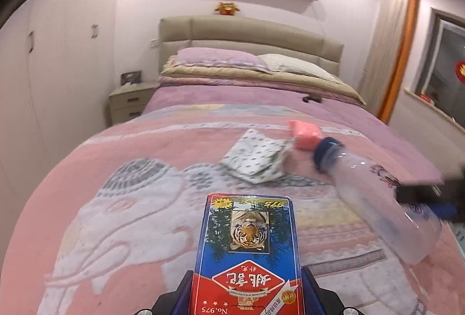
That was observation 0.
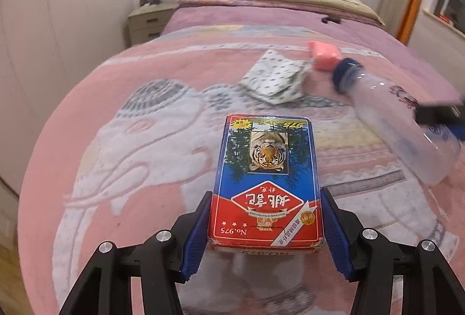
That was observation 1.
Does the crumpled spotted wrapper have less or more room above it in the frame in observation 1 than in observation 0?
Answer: less
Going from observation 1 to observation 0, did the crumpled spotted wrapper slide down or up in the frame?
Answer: down
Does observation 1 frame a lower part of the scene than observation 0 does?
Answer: yes
